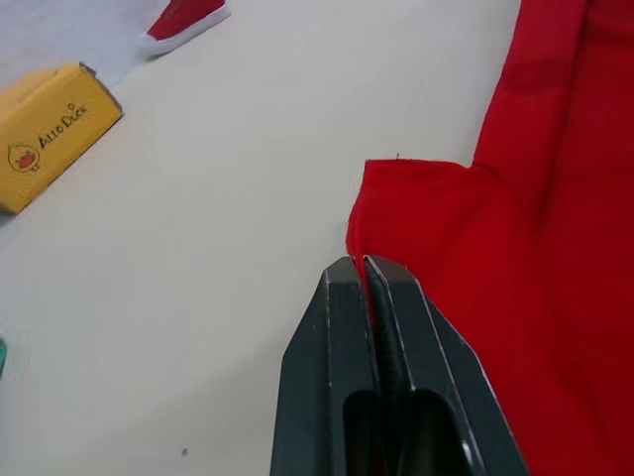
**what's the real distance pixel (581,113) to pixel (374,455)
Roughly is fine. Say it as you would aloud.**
fifteen centimetres

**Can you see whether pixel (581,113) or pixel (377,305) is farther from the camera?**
pixel (581,113)

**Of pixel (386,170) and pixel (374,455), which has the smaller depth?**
pixel (374,455)

